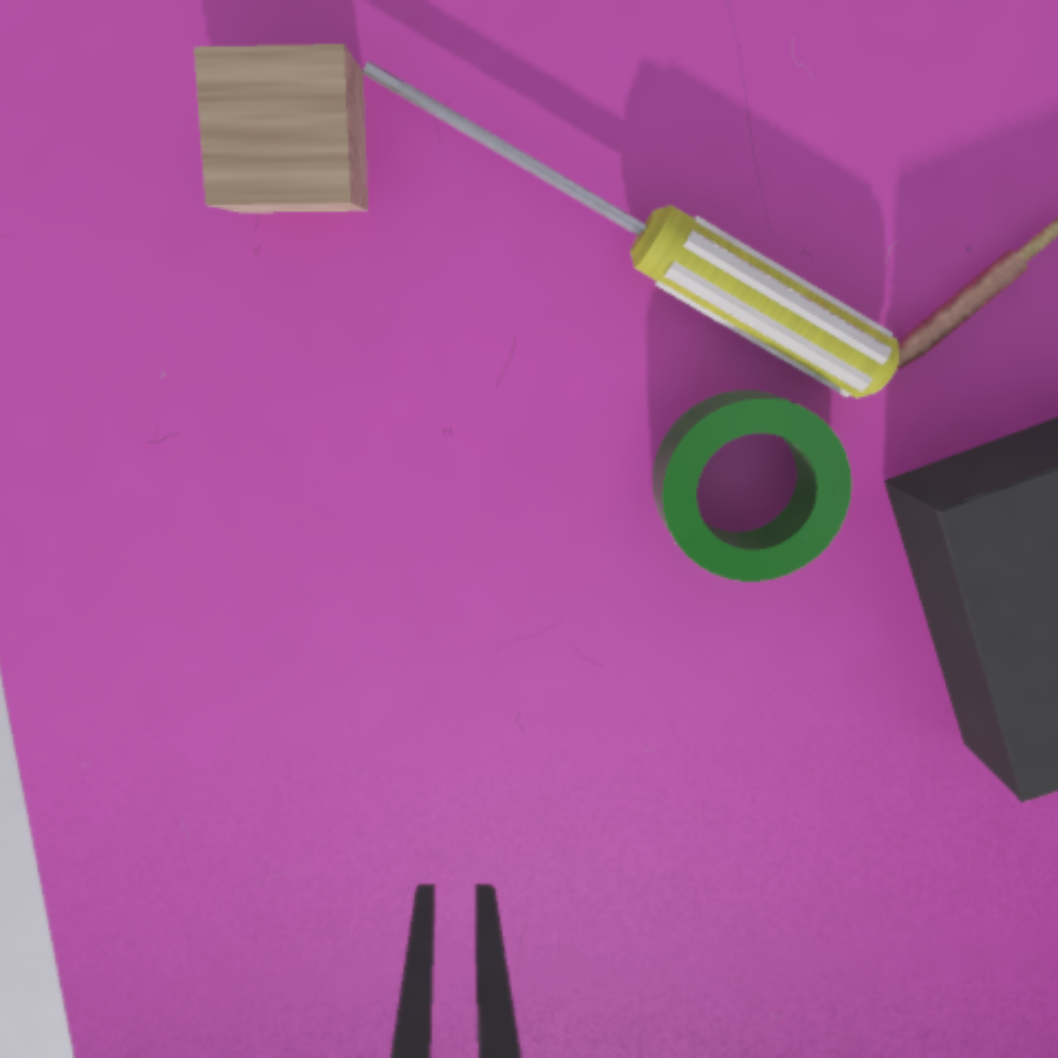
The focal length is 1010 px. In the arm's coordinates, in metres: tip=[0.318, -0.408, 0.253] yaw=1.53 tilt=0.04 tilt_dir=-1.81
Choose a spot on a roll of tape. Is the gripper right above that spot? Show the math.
Roll of tape: pixel (792, 523)
Spot straight below the gripper: (476, 570)
Error right in the picture: about 0.087 m
Error up in the picture: about 0.020 m
Picture right, in the arm's axes = (cos(yaw), sin(yaw)) = (cos(1.53), sin(1.53)) = (0.041, 0.999)
Picture up, in the arm's axes = (-sin(yaw), cos(yaw)) = (-0.999, 0.041)
Move = error right * picture right + error up * picture up = 0.087 * (0.041, 0.999) + 0.020 * (-0.999, 0.041) = (-0.016, 0.088) m
Target = tip + move = (0.318, -0.408) + (-0.016, 0.088) = (0.302, -0.320) m
Distance to move = sqrt((-0.016)^2 + 0.088^2) = 0.089 m
Lined up (within 0.02 m)? 0.089 >= 0.02, so no
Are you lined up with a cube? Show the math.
Cube: pixel (283, 128)
Spot straight below the gripper: (476, 570)
Error right in the picture: about -0.047 m
Error up in the picture: about 0.116 m
Picture right, in the arm's axes = (cos(yaw), sin(yaw)) = (cos(1.53), sin(1.53)) = (0.041, 0.999)
Picture up, in the arm's axes = (-sin(yaw), cos(yaw)) = (-0.999, 0.041)
Move = error right * picture right + error up * picture up = -0.047 * (0.041, 0.999) + 0.116 * (-0.999, 0.041) = (-0.118, -0.042) m
Target = tip + move = (0.318, -0.408) + (-0.118, -0.042) = (0.200, -0.450) m
Distance to move = sqrt((-0.118)^2 + (-0.042)^2) = 0.125 m
Lined up (within 0.02 m)? 0.125 >= 0.02, so no
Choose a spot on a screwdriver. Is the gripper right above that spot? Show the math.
Screwdriver: pixel (717, 274)
Spot straight below the gripper: (476, 570)
Error right in the picture: about 0.061 m
Error up in the picture: about 0.086 m
Picture right, in the arm's axes = (cos(yaw), sin(yaw)) = (cos(1.53), sin(1.53)) = (0.041, 0.999)
Picture up, in the arm's axes = (-sin(yaw), cos(yaw)) = (-0.999, 0.041)
Move = error right * picture right + error up * picture up = 0.061 * (0.041, 0.999) + 0.086 * (-0.999, 0.041) = (-0.083, 0.064) m
Target = tip + move = (0.318, -0.408) + (-0.083, 0.064) = (0.235, -0.344) m
Distance to move = sqrt((-0.083)^2 + 0.064^2) = 0.105 m
Lined up (within 0.02 m)? 0.105 >= 0.02, so no
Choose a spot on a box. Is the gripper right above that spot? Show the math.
Box: pixel (1052, 591)
Spot straight below the gripper: (476, 570)
Error right in the picture: about 0.147 m
Error up in the picture: about 0.009 m (measured parallel to the ground, though from here the point appears below the landing spot)
Picture right, in the arm's axes = (cos(yaw), sin(yaw)) = (cos(1.53), sin(1.53)) = (0.041, 0.999)
Picture up, in the arm's axes = (-sin(yaw), cos(yaw)) = (-0.999, 0.041)
Move = error right * picture right + error up * picture up = 0.147 * (0.041, 0.999) + 0.009 * (-0.999, 0.041) = (-0.003, 0.147) m
Target = tip + move = (0.318, -0.408) + (-0.003, 0.147) = (0.315, -0.261) m
Distance to move = sqrt((-0.003)^2 + 0.147^2) = 0.147 m
Lined up (within 0.02 m)? 0.147 >= 0.02, so no
